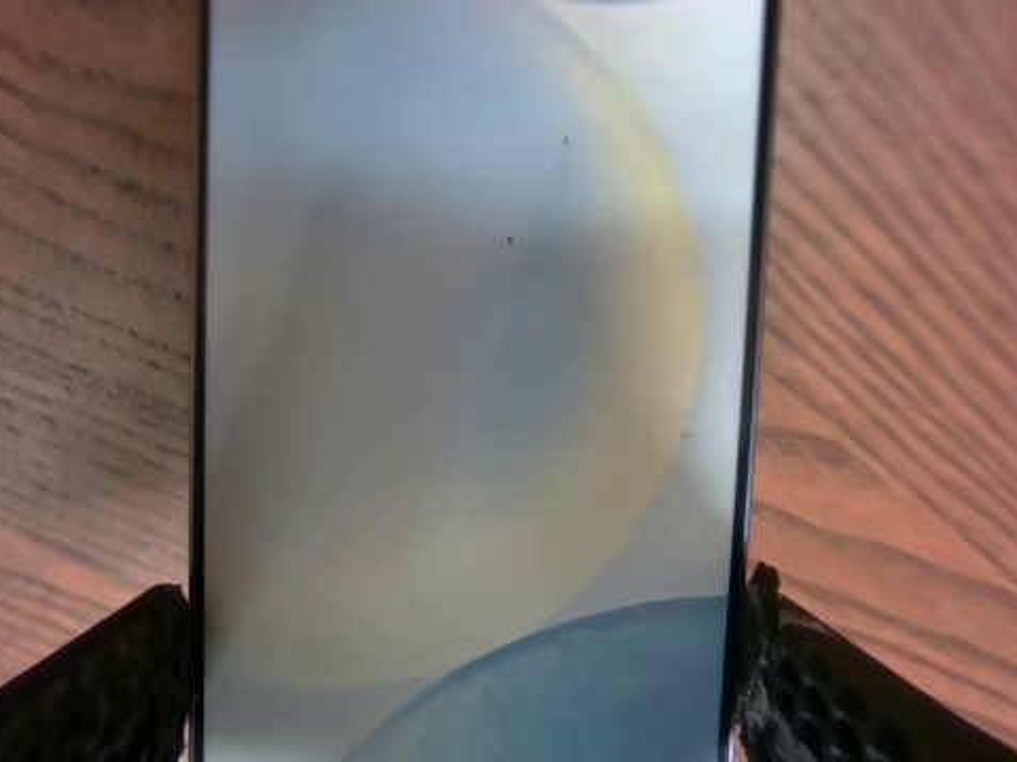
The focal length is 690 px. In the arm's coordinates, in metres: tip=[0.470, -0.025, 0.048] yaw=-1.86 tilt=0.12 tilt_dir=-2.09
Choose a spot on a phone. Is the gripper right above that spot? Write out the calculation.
Phone: pixel (388, 564)
Where the gripper would land: (471, 626)
Error right in the picture ≈ -0.010 m
Error up in the picture ≈ 0.010 m
Picture right, in the arm's axes = (cos(yaw), sin(yaw)) = (cos(-1.86), sin(-1.86)) = (-0.285, -0.958)
Picture up, in the arm's axes = (-sin(yaw), cos(yaw)) = (0.958, -0.285)
Move = error right × picture right + error up × picture up = -0.010 × (-0.285, -0.958) + 0.010 × (0.958, -0.285) = (0.012, 0.007) m
New position = tip + move = (0.470, -0.025) + (0.012, 0.007) = (0.482, -0.018) m
Length of the move = √(0.012² + 0.007²) = 0.014 m
Lined up (within 0.02 m)? 0.014 < 0.02, so yes
